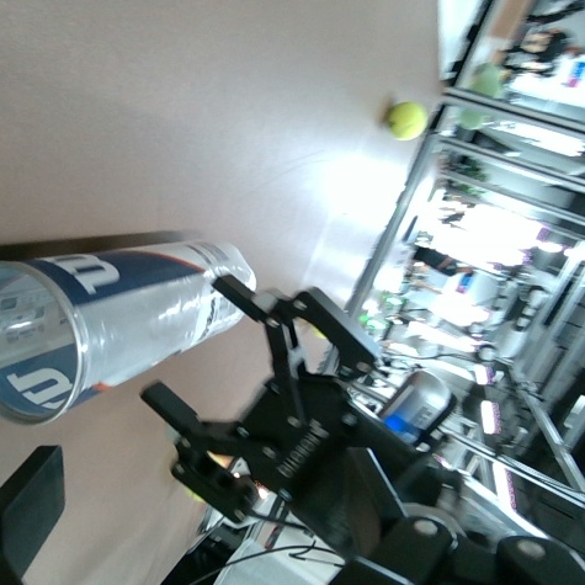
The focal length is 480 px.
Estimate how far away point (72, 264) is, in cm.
22.5
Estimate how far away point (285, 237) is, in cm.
65.3
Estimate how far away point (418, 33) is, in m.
0.858
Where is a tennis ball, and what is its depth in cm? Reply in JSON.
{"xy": [407, 117], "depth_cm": 88.0}
